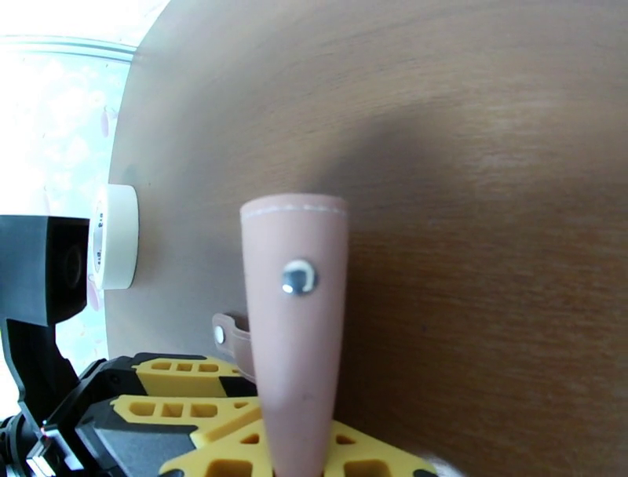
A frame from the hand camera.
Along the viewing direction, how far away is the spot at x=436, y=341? 0.09 m
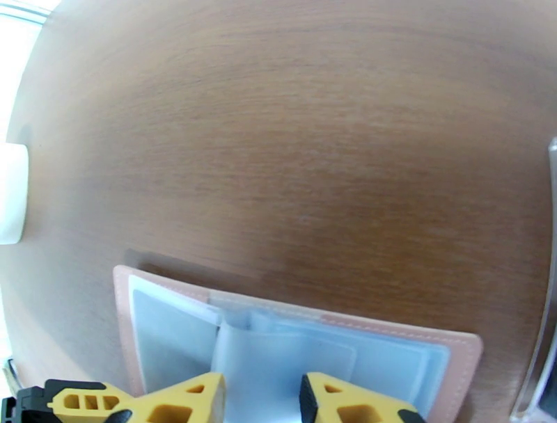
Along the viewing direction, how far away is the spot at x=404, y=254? 0.09 m
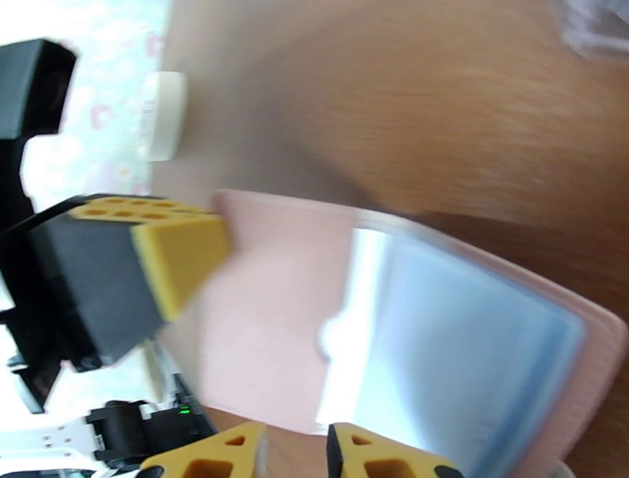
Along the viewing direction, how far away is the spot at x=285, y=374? 0.13 m
